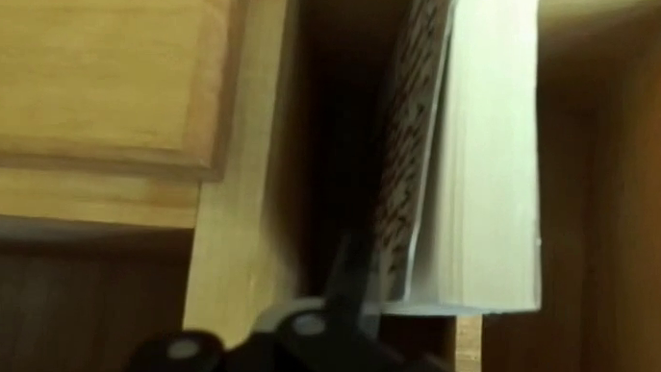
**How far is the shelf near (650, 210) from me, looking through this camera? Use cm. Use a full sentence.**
The camera is separated from the shelf near (650, 210) by 24cm.

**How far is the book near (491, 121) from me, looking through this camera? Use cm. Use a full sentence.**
The camera is separated from the book near (491, 121) by 15cm.

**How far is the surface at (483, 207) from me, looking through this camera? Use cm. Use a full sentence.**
The camera is separated from the surface at (483, 207) by 14cm.

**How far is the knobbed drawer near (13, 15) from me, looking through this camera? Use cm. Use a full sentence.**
The camera is separated from the knobbed drawer near (13, 15) by 19cm.

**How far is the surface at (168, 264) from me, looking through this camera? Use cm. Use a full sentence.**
The camera is separated from the surface at (168, 264) by 33cm.

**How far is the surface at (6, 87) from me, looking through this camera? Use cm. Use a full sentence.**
The camera is separated from the surface at (6, 87) by 19cm.

